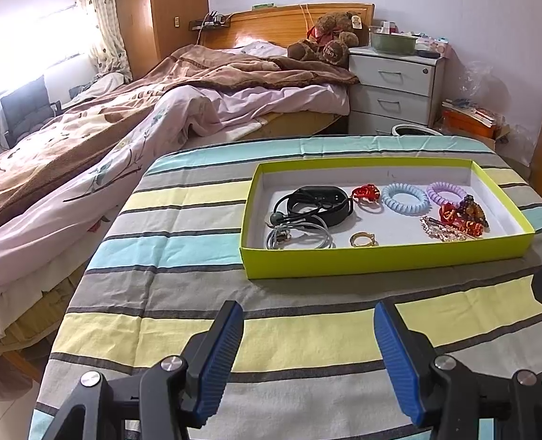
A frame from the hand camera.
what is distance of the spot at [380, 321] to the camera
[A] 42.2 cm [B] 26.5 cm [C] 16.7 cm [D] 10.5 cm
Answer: [D]
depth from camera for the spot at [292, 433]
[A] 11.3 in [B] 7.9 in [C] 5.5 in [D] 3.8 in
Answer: [C]
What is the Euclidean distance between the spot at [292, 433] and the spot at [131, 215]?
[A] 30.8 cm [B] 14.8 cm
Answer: [A]
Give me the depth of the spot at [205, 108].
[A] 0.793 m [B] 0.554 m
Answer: [A]
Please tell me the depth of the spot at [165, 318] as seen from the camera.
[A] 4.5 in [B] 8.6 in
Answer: [B]
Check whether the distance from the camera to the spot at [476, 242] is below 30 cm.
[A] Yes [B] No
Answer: [A]
